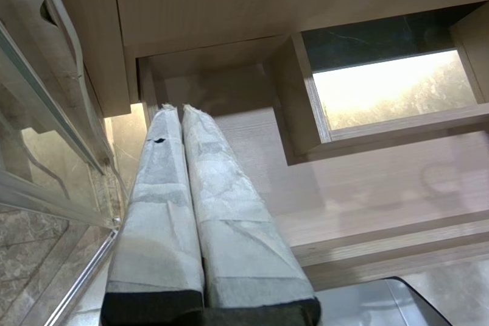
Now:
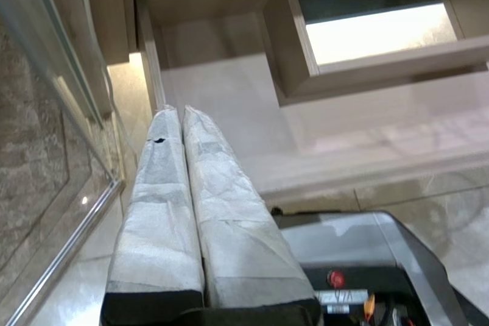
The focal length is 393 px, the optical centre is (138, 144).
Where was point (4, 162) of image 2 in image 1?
[2, 208]
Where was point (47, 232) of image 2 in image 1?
[45, 283]
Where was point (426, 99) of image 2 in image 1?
[440, 156]
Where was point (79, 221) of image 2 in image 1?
[78, 273]
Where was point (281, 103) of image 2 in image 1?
[290, 162]
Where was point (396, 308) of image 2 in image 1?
out of view
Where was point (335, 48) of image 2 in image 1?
[346, 100]
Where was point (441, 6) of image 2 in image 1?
[455, 54]
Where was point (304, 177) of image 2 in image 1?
[312, 240]
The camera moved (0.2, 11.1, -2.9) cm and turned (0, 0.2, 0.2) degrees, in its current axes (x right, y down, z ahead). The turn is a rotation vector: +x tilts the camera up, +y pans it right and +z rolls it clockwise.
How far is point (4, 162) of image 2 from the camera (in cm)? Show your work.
Same point in image 1: (2, 208)
Lens distortion: small
With the camera's turn undone = (2, 208) rotated by (0, -0.2, -0.2) degrees = (1, 209)
Parallax in y = 209 - 162 = 47 px
Pixels from centre = 209 - 144 = 65 px
Depth = (focal length * move down - pixels from centre * move ahead) / parallax = (393 * 11.1 - 65 * (-2.9)) / 47 = (4362.3 - (-188.5)) / 47 = 4550.8 / 47 = 96.8 cm
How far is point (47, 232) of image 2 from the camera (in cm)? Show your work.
Same point in image 1: (45, 283)
Lens distortion: small
With the camera's turn undone = (45, 283) rotated by (0, -0.2, -0.2) degrees = (44, 283)
Parallax in y = 283 - 232 = 51 px
Pixels from centre = 283 - 144 = 139 px
Depth = (focal length * move down - pixels from centre * move ahead) / parallax = (393 * 11.1 - 139 * (-2.9)) / 51 = (4362.3 - (-403.1)) / 51 = 4765.4 / 51 = 93.4 cm
